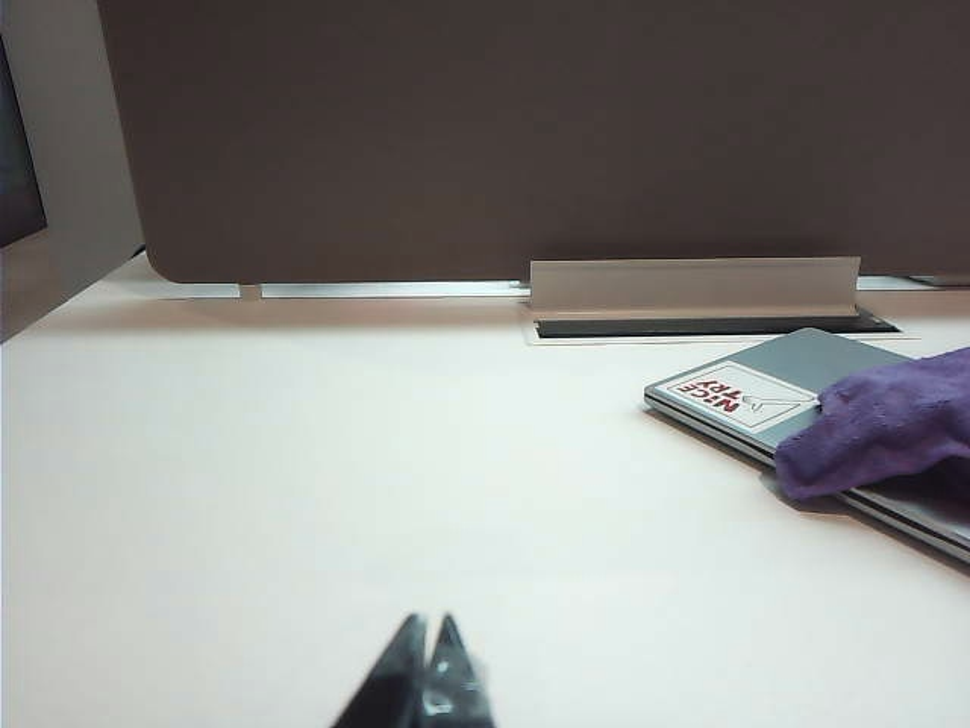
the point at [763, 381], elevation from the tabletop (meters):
0.020
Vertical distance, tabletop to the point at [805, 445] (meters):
0.033
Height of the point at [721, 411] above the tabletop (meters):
0.019
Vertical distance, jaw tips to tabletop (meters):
0.176
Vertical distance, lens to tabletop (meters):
0.249
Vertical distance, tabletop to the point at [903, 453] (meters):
0.043
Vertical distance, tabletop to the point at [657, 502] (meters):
0.000
